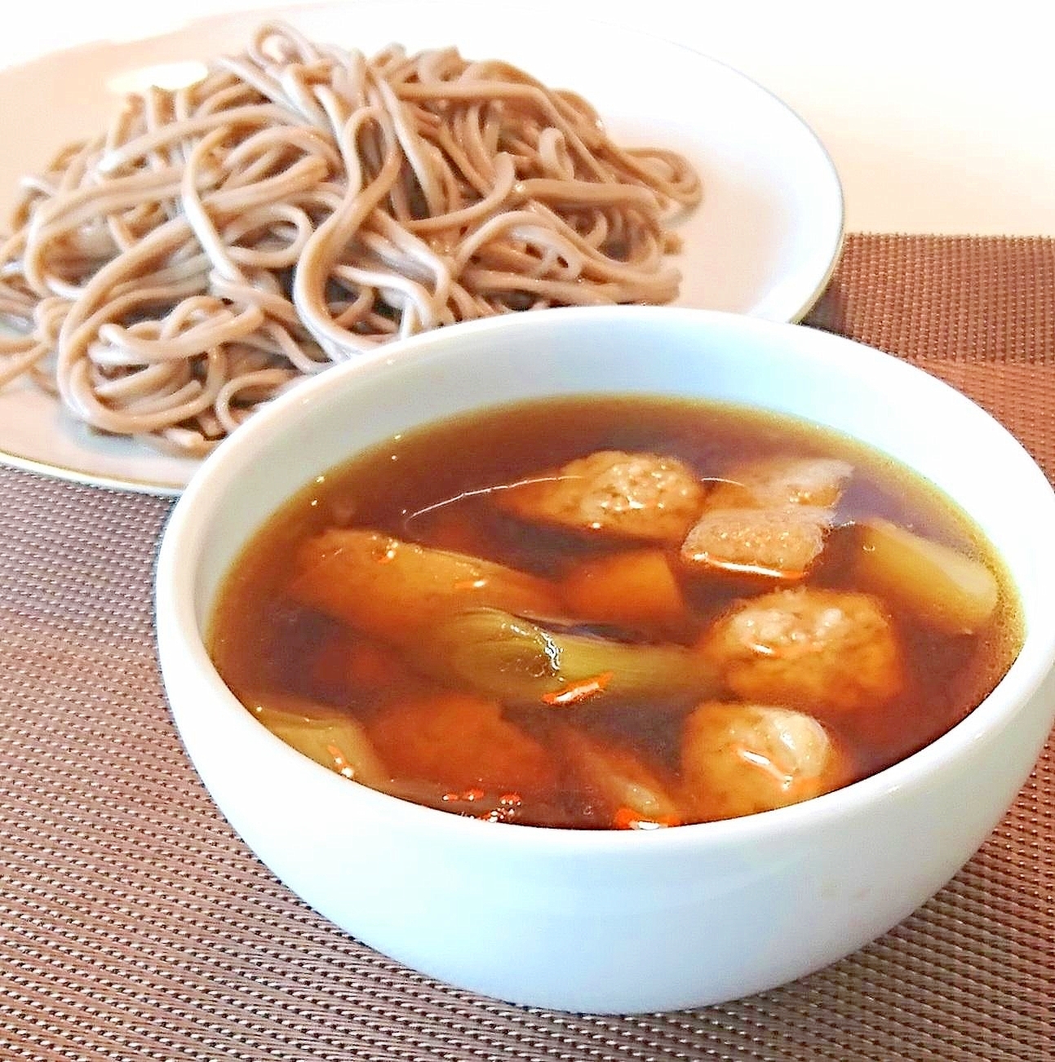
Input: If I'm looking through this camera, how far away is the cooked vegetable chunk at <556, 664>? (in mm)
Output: 275
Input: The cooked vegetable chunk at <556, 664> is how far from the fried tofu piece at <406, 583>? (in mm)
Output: 29
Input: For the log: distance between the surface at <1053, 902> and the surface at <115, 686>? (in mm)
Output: 165
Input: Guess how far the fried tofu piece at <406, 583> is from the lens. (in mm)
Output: 290
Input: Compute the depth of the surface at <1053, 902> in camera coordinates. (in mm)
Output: 292
